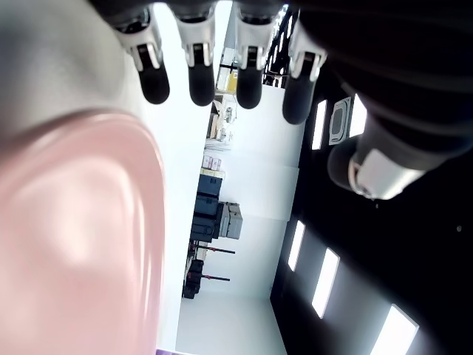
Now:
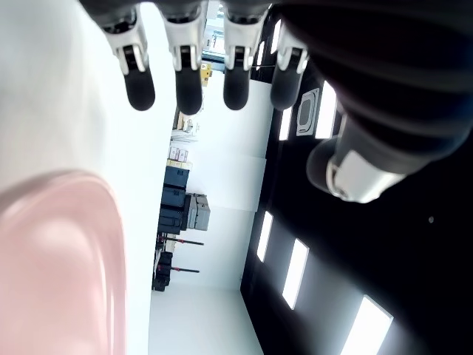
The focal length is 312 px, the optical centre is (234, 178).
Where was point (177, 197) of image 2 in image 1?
[209, 205]
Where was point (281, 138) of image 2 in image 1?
[313, 148]
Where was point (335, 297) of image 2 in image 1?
[363, 306]
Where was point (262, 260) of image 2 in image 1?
[293, 269]
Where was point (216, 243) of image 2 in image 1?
[248, 252]
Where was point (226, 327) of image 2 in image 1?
[254, 335]
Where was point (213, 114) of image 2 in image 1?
[247, 123]
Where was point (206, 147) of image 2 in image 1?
[239, 156]
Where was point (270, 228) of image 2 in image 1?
[302, 238]
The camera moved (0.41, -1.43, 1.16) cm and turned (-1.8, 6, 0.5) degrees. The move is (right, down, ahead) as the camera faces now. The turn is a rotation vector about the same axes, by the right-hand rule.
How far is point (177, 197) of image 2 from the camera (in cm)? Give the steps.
Same point in image 1: (209, 205)
Lens distortion: small
Corrected for the turn = (209, 205) rotated by (1.8, -6, -0.5) degrees = (176, 196)
Parallax in x = 176 - 177 = -1 px, too small to triangulate
Depth ≈ 394.3 cm
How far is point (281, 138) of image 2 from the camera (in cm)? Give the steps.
Same point in image 1: (313, 148)
Lens distortion: small
Corrected for the turn = (313, 148) rotated by (1.8, -6, -0.5) degrees = (279, 138)
Parallax in x = 279 - 281 = -2 px, too small to triangulate
Depth ≈ 422.7 cm
